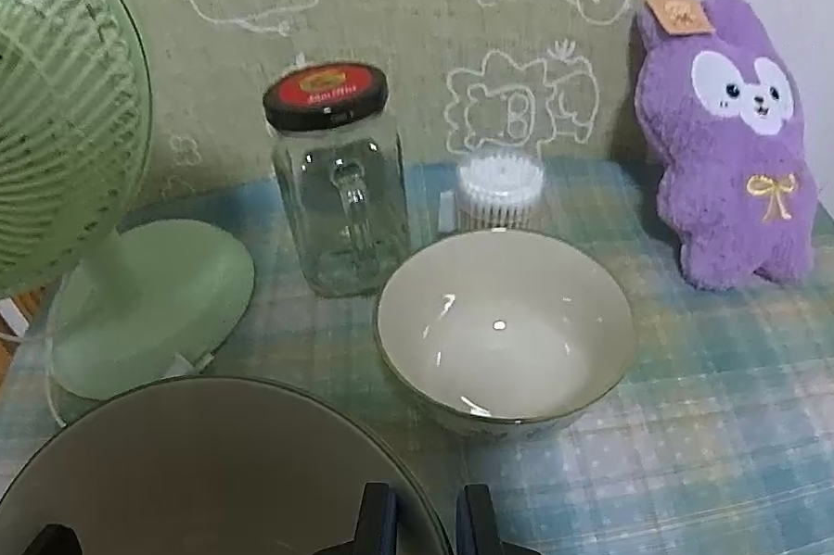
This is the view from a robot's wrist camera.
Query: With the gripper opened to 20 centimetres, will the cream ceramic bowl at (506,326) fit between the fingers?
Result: yes
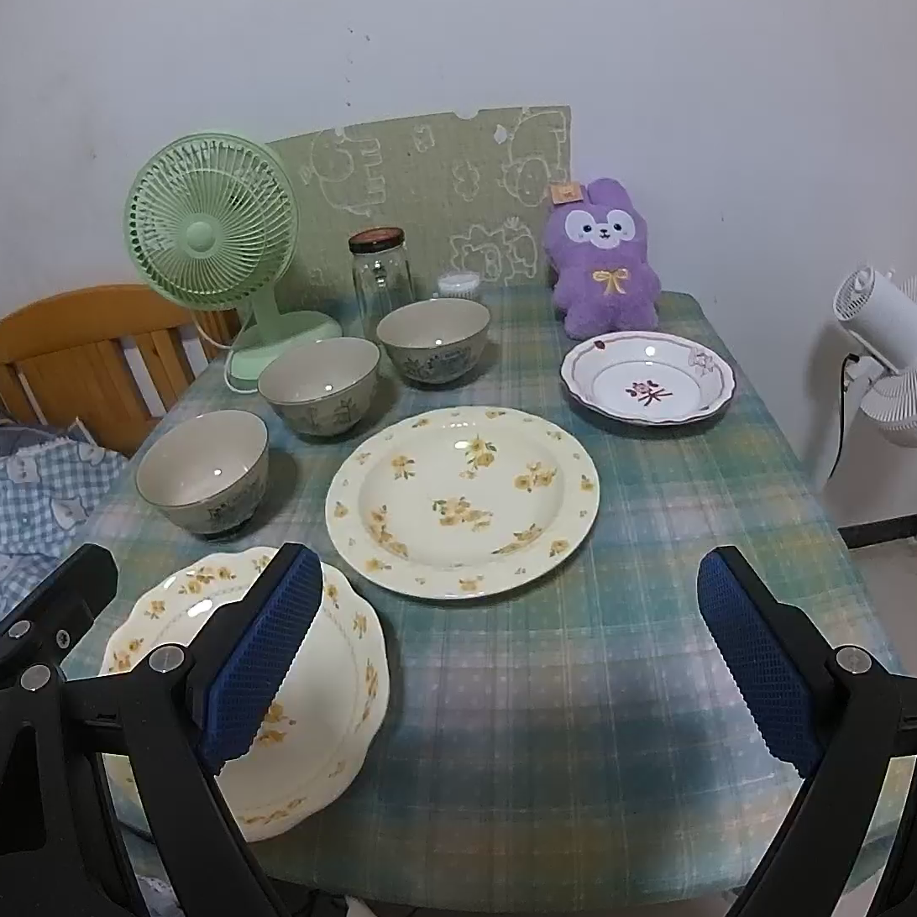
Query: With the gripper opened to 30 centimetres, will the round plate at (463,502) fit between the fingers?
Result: yes
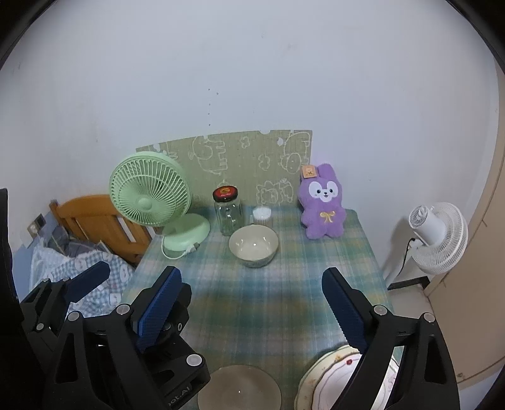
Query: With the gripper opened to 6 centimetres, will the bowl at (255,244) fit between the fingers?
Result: no
